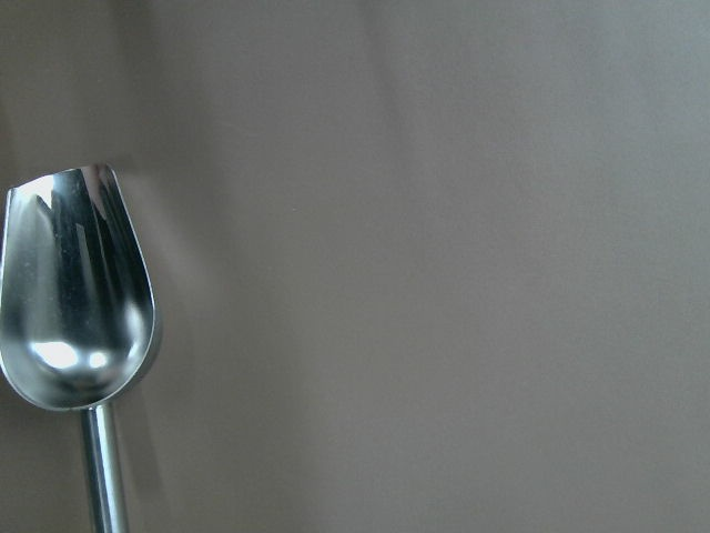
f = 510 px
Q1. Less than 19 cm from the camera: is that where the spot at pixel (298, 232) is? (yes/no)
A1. No.

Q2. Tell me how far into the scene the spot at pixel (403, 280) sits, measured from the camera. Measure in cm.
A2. 32.4 cm.

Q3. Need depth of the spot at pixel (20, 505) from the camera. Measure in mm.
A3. 343 mm.

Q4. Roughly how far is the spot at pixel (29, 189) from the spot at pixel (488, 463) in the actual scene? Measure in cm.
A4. 33.4 cm.

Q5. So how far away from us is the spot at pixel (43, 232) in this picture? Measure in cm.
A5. 31.4 cm.

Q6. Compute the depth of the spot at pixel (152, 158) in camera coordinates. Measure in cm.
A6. 32.8 cm.

